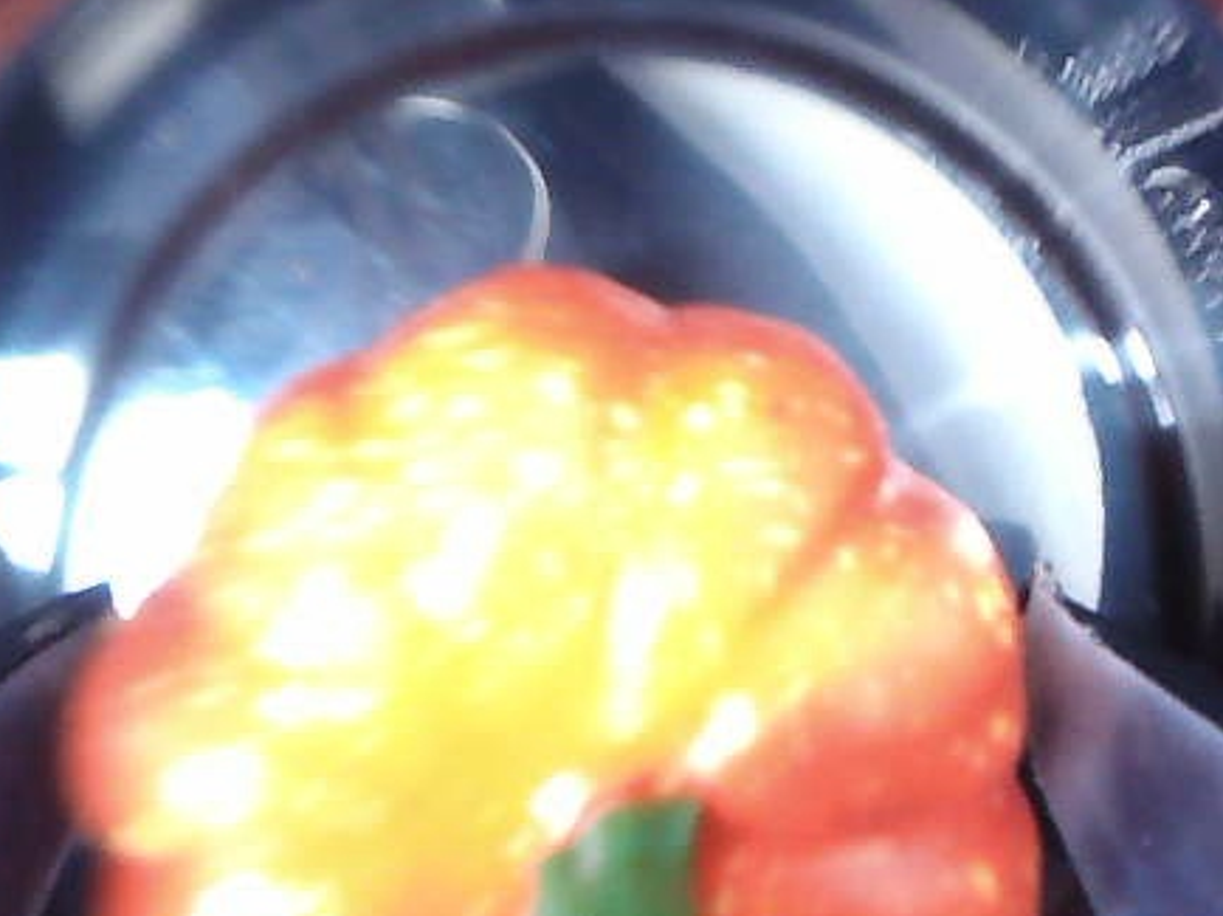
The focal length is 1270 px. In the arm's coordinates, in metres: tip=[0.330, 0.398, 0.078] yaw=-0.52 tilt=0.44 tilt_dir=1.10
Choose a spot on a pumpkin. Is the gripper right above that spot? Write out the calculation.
Pumpkin: at (553, 658)
Going straight down, the gripper lands at: (573, 613)
Gap right in the picture ~ -0.001 m
Gap up in the picture ~ 0.003 m
Picture right, in the arm's axes = (cos(yaw), sin(yaw)) = (cos(-0.52), sin(-0.52)) = (0.868, -0.497)
Picture up, in the arm's axes = (-sin(yaw), cos(yaw)) = (0.497, 0.868)
Move = gap right * picture right + gap up * picture up = -0.001 * (0.868, -0.497) + 0.003 * (0.497, 0.868) = (0.001, 0.003) m
Goal = tip + move = (0.330, 0.398) + (0.001, 0.003) = (0.331, 0.401) m
Length of the move = sqrt(0.001**2 + 0.003**2) = 0.003 m
Lined up (within 0.02 m)? 0.003 < 0.02, so yes
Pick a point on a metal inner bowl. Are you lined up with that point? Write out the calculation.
Metal inner bowl: at (500, 119)
Going straight down, the gripper lands at: (573, 613)
Gap right in the picture ~ -0.010 m
Gap up in the picture ~ 0.059 m
Picture right, in the arm's axes = (cos(yaw), sin(yaw)) = (cos(-0.52), sin(-0.52)) = (0.868, -0.497)
Picture up, in the arm's axes = (-sin(yaw), cos(yaw)) = (0.497, 0.868)
Move = gap right * picture right + gap up * picture up = -0.010 * (0.868, -0.497) + 0.059 * (0.497, 0.868) = (0.021, 0.056) m
Goal = tip + move = (0.330, 0.398) + (0.021, 0.056) = (0.351, 0.454) m
Length of the move = sqrt(0.021**2 + 0.056**2) = 0.060 m
Lined up (within 0.02 m)? 0.060 >= 0.02, so no
